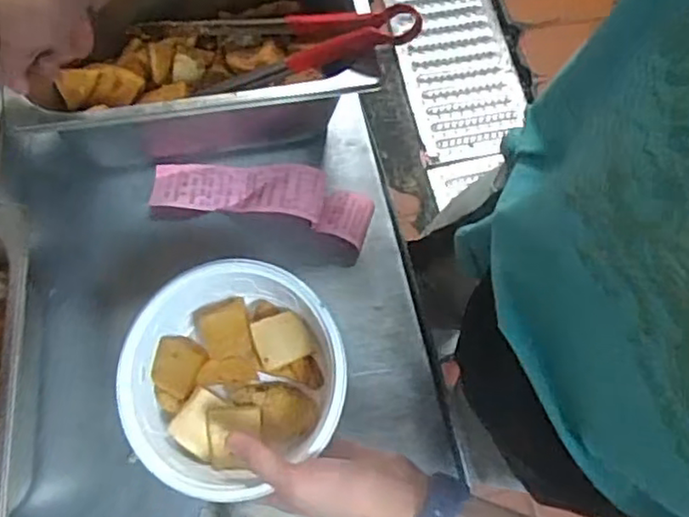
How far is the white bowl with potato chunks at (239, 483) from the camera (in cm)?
50.6
